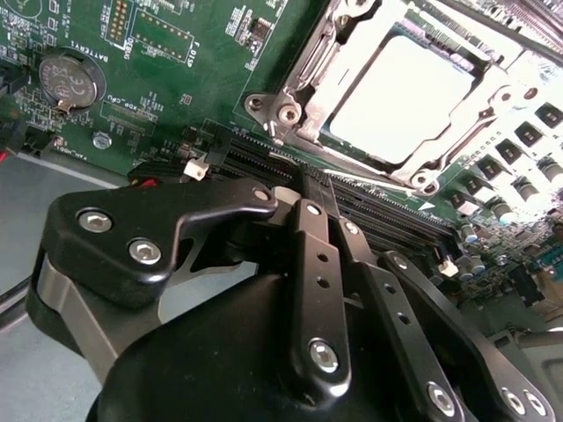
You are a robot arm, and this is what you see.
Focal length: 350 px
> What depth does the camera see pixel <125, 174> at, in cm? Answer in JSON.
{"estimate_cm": 16.5}
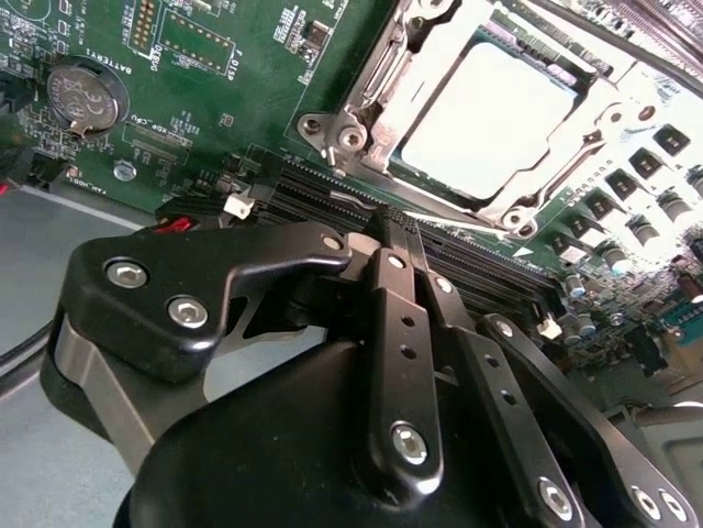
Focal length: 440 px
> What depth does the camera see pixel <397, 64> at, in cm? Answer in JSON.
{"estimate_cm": 12.4}
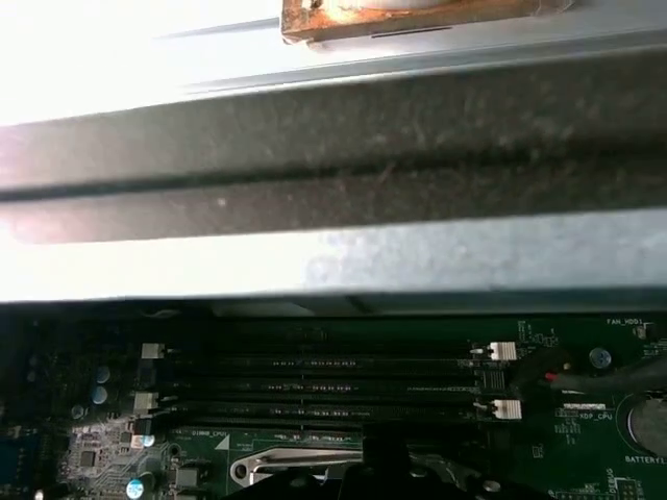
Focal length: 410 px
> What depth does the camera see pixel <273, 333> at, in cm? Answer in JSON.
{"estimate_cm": 18.5}
